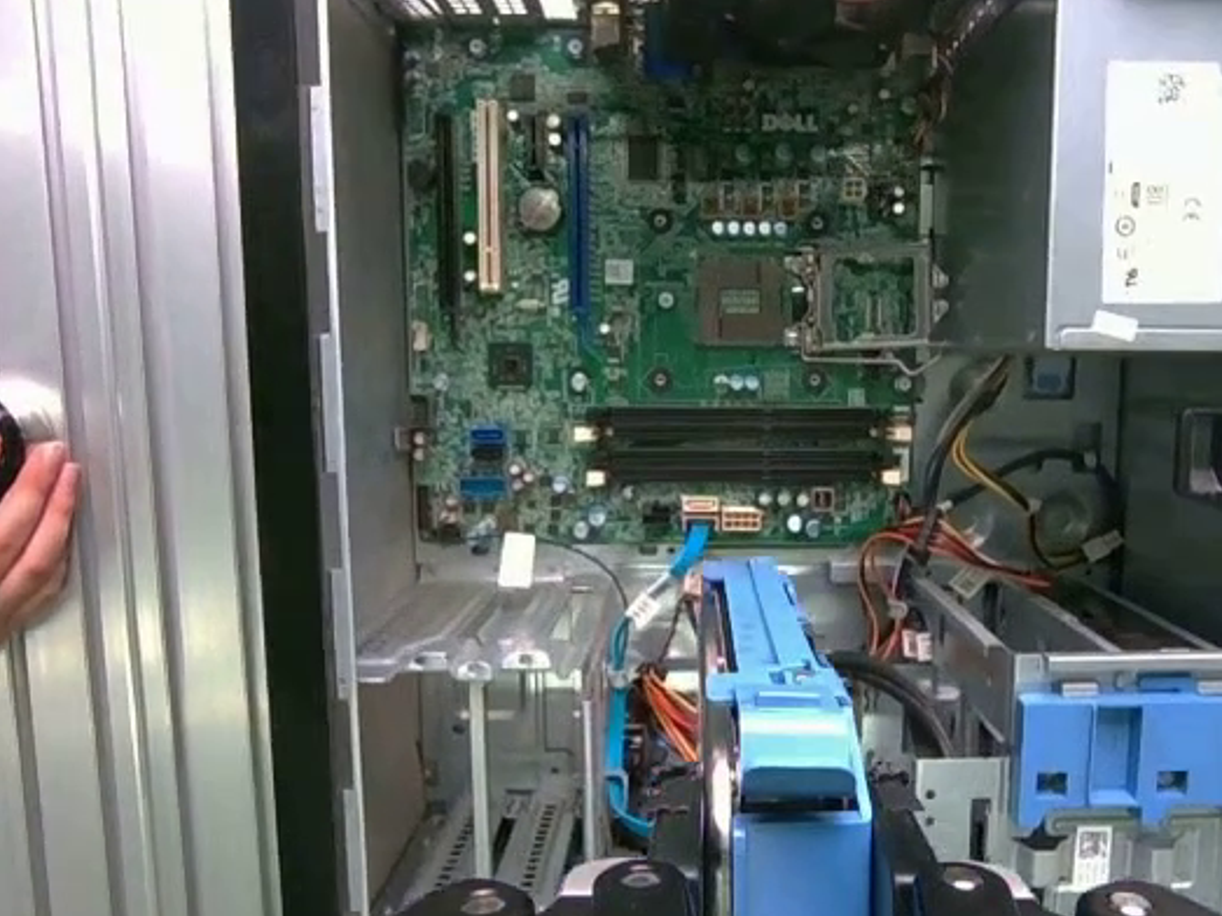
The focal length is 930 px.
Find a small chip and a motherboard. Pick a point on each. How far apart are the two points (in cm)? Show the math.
Small chip: pixel (641, 146), depth ≈ 43.1 cm
Motherboard: pixel (671, 274), depth ≈ 44.0 cm
Gap across the image ≈ 6.0 cm
Depth gap = 44.0 − 43.1 = 0.9 cm
Total distance = √(gap across the image² + depth gap²) = √(6.0² + 0.9²) = 6.1 cm
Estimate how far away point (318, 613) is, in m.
0.29
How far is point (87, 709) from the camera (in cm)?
47.1
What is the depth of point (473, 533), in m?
0.45
